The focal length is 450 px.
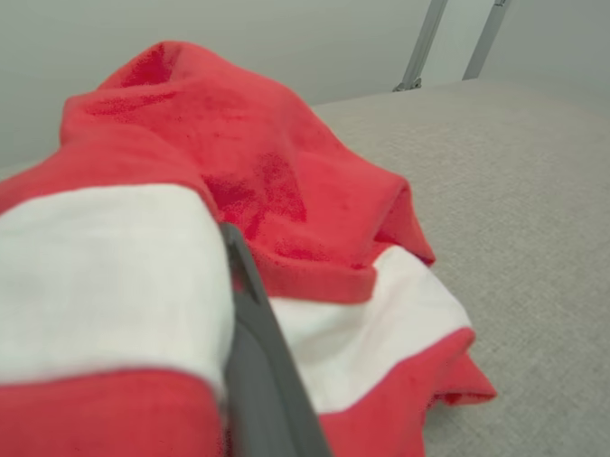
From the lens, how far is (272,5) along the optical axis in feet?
2.332

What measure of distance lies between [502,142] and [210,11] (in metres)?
0.435

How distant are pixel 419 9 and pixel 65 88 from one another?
2.602ft

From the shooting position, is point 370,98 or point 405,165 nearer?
point 405,165

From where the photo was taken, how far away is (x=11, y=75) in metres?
0.474

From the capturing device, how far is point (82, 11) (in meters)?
0.496

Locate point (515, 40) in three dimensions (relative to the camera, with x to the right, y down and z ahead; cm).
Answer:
(42.8, -39.0, 99.2)

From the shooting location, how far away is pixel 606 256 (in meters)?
0.327

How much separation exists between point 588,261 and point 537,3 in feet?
2.697

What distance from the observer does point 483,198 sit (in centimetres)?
35.7

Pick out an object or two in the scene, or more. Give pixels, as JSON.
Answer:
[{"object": "red shorts", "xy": [270, 154]}]

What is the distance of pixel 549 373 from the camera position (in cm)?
23.0

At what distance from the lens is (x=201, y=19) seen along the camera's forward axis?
62.7 cm

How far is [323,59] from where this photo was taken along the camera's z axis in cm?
87.6

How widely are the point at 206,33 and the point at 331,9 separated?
10.73 inches

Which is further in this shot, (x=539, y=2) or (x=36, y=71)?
(x=539, y=2)

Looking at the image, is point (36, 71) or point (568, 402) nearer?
point (568, 402)

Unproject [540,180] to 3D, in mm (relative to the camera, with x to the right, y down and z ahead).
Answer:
(190, -40, 403)
